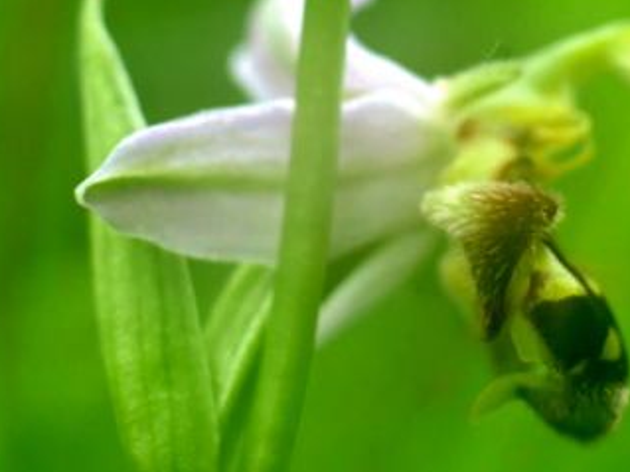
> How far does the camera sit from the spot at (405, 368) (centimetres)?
12.5
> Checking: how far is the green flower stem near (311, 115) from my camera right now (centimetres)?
11.4
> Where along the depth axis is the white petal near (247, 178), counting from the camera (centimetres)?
11.9
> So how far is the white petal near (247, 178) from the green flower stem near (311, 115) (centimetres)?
0.6
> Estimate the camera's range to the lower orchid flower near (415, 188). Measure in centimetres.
12.5
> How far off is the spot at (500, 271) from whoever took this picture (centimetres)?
11.8
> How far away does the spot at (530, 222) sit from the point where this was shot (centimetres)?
11.9
